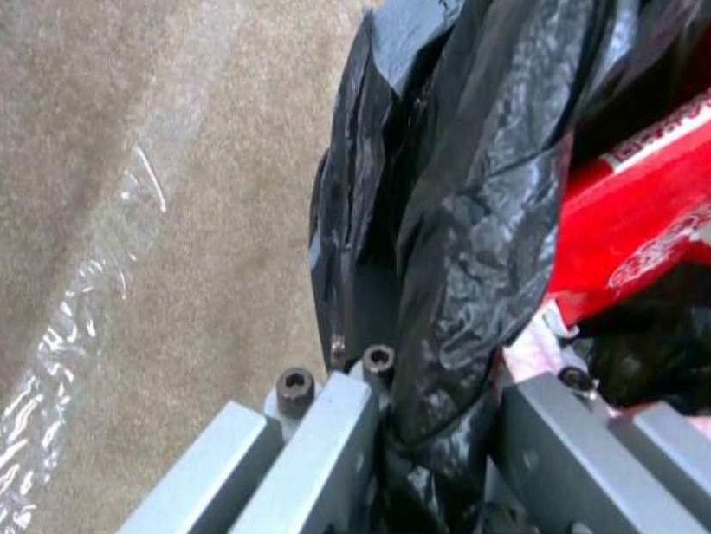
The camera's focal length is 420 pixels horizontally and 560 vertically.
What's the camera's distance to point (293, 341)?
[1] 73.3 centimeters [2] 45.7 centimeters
2

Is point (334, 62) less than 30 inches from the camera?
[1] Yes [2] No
1

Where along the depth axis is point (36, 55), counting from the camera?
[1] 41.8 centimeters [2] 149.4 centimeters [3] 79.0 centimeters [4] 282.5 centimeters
1

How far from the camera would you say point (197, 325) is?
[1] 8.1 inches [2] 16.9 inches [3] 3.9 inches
2

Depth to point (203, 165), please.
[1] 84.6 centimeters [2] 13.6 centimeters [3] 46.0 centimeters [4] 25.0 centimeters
3

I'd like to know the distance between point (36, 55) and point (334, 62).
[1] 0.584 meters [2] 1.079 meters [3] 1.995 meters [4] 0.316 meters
4

